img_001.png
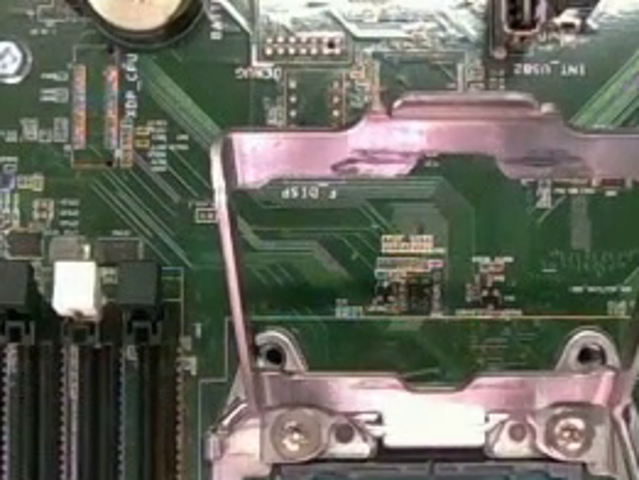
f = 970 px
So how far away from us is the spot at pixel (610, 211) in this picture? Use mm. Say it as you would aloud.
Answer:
one hundred seventy millimetres
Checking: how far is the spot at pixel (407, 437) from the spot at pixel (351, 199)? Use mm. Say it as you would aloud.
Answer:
forty-two millimetres
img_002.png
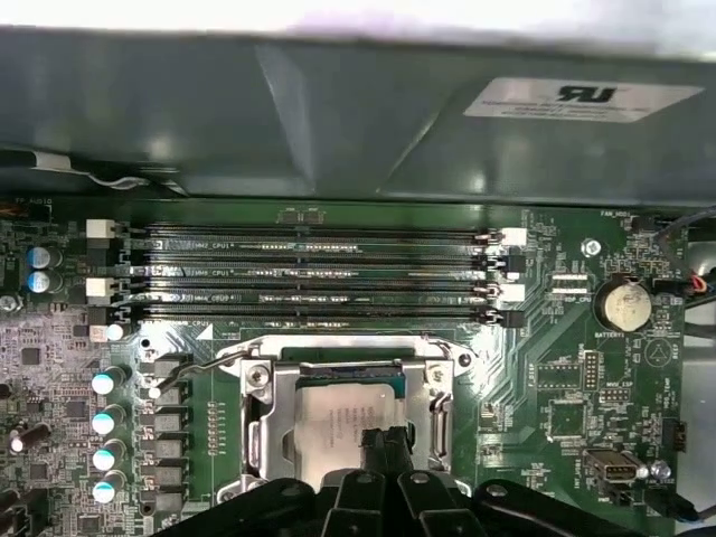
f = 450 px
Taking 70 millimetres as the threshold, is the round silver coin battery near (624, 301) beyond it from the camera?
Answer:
yes
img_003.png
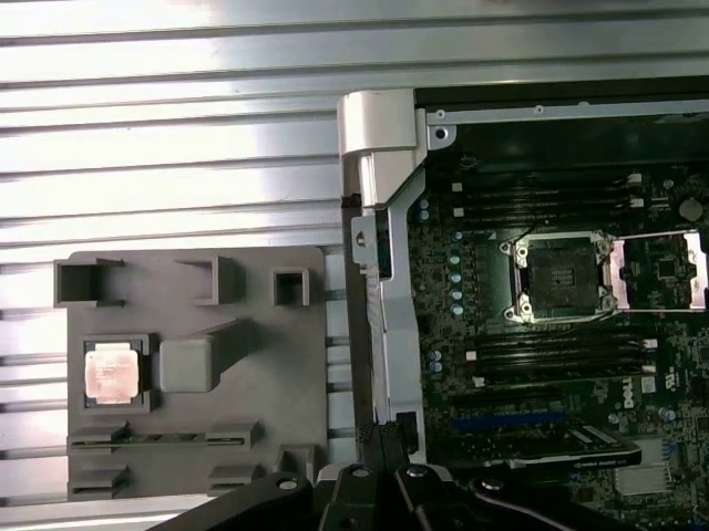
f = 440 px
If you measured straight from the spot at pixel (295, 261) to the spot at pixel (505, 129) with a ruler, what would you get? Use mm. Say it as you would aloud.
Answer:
two hundred five millimetres
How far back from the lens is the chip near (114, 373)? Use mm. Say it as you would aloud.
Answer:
three hundred fifty-five millimetres
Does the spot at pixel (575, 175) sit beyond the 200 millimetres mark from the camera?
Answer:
yes
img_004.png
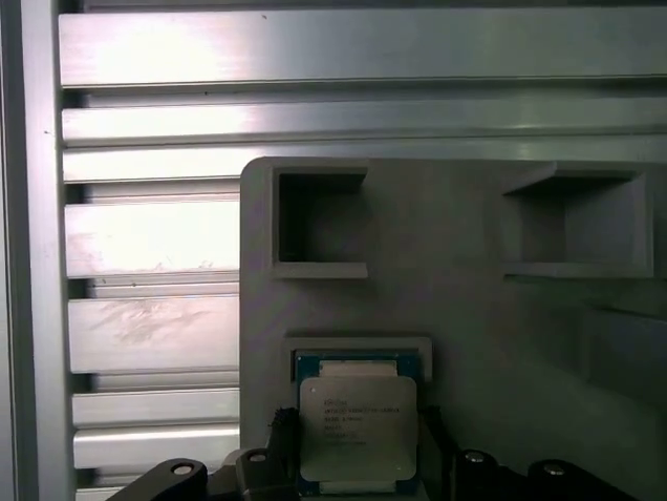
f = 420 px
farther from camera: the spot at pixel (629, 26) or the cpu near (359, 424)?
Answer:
the spot at pixel (629, 26)
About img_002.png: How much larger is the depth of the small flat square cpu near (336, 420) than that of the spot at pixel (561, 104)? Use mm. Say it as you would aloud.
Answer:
one hundred one millimetres
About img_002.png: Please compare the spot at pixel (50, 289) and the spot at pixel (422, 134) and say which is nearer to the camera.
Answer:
the spot at pixel (422, 134)
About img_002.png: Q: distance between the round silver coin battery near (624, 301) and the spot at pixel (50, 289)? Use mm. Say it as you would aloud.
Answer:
two hundred twenty-five millimetres
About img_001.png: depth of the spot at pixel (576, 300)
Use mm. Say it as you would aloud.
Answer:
one hundred sixty-nine millimetres
